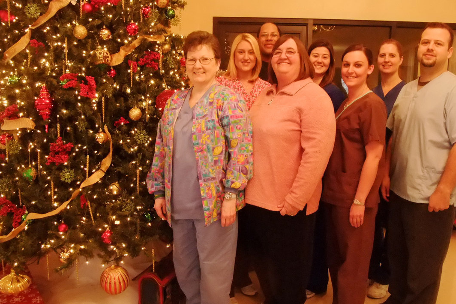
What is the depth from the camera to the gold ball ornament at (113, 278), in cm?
188.6
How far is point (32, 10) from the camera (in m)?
1.815
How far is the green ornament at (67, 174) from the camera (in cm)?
188.7
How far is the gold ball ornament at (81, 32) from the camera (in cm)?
181.6
